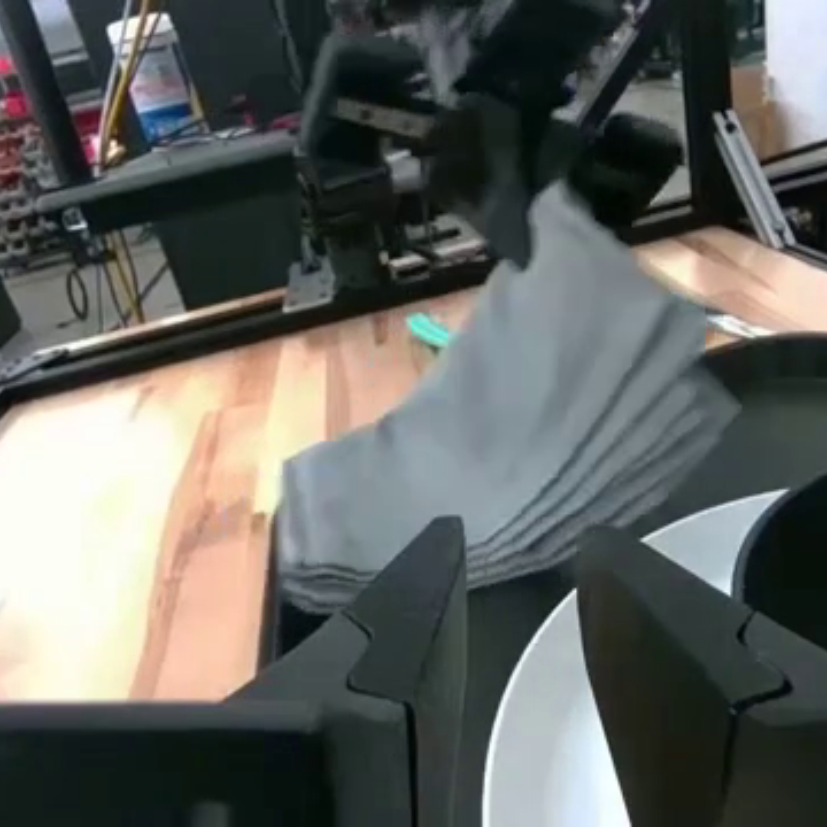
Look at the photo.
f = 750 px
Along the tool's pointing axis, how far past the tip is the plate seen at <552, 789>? 7.4 cm
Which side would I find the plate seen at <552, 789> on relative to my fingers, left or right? right
